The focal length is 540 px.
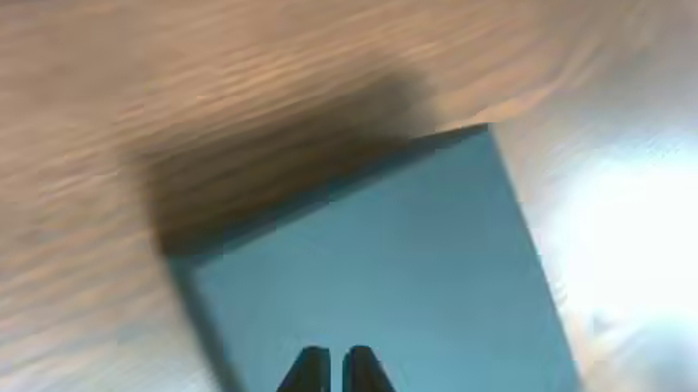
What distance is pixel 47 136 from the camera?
29.0cm

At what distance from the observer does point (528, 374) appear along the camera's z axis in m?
0.345

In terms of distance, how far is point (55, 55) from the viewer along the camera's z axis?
0.962 ft

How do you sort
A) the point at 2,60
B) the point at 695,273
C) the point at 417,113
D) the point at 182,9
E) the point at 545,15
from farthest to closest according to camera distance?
1. the point at 695,273
2. the point at 545,15
3. the point at 417,113
4. the point at 182,9
5. the point at 2,60

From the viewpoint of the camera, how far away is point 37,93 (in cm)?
28.8

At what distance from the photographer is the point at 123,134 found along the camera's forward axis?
310 mm

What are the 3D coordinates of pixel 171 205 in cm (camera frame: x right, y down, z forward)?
(-10.8, 0.6, 32.2)

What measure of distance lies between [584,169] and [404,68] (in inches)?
8.47

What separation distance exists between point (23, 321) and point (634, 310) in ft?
1.716

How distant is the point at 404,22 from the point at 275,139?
0.474 feet

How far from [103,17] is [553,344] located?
0.347 meters

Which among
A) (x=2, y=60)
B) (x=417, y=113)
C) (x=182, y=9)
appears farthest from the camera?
(x=417, y=113)

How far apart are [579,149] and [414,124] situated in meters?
0.189

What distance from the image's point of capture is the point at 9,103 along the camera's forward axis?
0.281 metres

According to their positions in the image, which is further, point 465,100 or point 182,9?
point 465,100

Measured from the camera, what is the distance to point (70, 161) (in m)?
0.296

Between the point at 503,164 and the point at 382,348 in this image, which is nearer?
the point at 382,348

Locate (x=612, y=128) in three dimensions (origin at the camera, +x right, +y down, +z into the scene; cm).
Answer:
(25.8, -6.7, 53.0)

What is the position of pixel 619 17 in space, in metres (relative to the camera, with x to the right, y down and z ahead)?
(0.272, -0.180, 0.542)

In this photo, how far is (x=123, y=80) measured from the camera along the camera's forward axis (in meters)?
0.311

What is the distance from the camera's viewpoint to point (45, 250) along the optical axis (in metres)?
0.289

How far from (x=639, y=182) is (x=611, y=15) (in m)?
0.170

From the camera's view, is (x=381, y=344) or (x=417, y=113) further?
(x=417, y=113)
